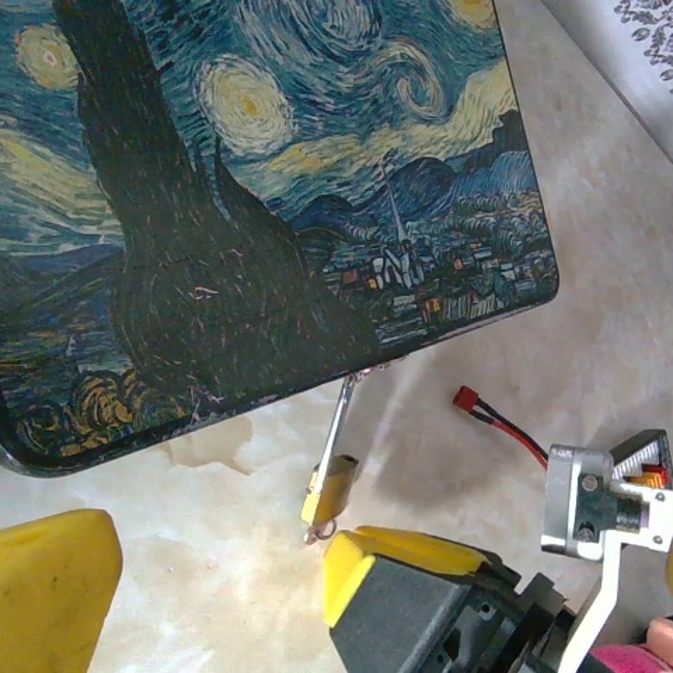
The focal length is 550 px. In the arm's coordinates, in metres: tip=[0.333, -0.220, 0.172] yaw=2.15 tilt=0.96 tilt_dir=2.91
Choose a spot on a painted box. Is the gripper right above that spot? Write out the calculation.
Painted box: pixel (230, 211)
Going straight down, the gripper lands at: (96, 471)
Gap right in the image: about 0.006 m
Gap up in the image: about 0.082 m
Image right, in the arm's axes = (cos(yaw), sin(yaw)) = (cos(2.15), sin(2.15)) = (-0.547, 0.837)
Image up, in the arm's axes = (-sin(yaw), cos(yaw)) = (-0.837, -0.547)
Move = gap right * image right + gap up * image up = 0.006 * (-0.547, 0.837) + 0.082 * (-0.837, -0.547) = (-0.072, -0.040) m
Target = tip + move = (0.333, -0.220) + (-0.072, -0.040) = (0.261, -0.260) m
Distance to move = sqrt((-0.072)^2 + (-0.040)^2) = 0.082 m
Lined up (within 0.02 m)? 0.082 >= 0.02, so no
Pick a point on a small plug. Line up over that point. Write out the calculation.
Small plug: pixel (467, 400)
Going straight down, the gripper lands at: (96, 471)
Gap right in the image: about 0.204 m
Gap up in the image: about 0.030 m
Image right, in the arm's axes = (cos(yaw), sin(yaw)) = (cos(2.15), sin(2.15)) = (-0.547, 0.837)
Image up, in the arm's axes = (-sin(yaw), cos(yaw)) = (-0.837, -0.547)
Move = gap right * image right + gap up * image up = 0.204 * (-0.547, 0.837) + 0.030 * (-0.837, -0.547) = (-0.137, 0.154) m
Target = tip + move = (0.333, -0.220) + (-0.137, 0.154) = (0.196, -0.066) m
Distance to move = sqrt((-0.137)^2 + 0.154^2) = 0.206 m
Already lined up (within 0.02 m)? 0.206 >= 0.02, so no
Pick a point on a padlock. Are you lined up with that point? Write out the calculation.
Padlock: pixel (328, 488)
Going straight down, the gripper lands at: (96, 471)
Gap right in the image: about 0.092 m
Gap up in the image: about -0.011 m
Image right, in the arm's axes = (cos(yaw), sin(yaw)) = (cos(2.15), sin(2.15)) = (-0.547, 0.837)
Image up, in the arm's axes = (-sin(yaw), cos(yaw)) = (-0.837, -0.547)
Move = gap right * image right + gap up * image up = 0.092 * (-0.547, 0.837) + (-0.011) * (-0.837, -0.547) = (-0.041, 0.083) m
Target = tip + move = (0.333, -0.220) + (-0.041, 0.083) = (0.292, -0.137) m
Distance to move = sqrt((-0.041)^2 + 0.083^2) = 0.093 m
Lined up (within 0.02 m)? 0.093 >= 0.02, so no
